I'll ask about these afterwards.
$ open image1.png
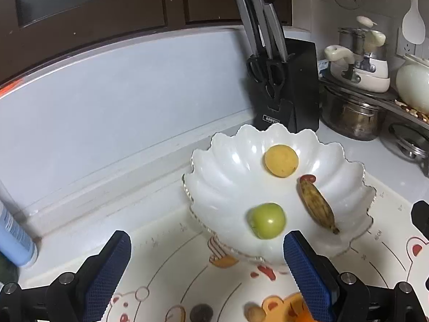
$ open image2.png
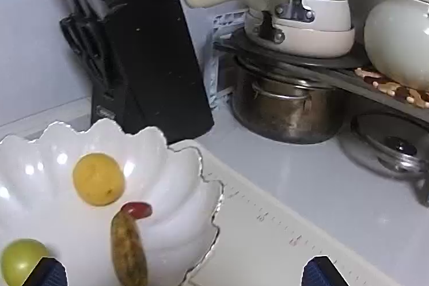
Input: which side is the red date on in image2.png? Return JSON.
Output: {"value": "left"}
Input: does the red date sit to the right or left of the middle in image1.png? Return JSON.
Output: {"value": "right"}
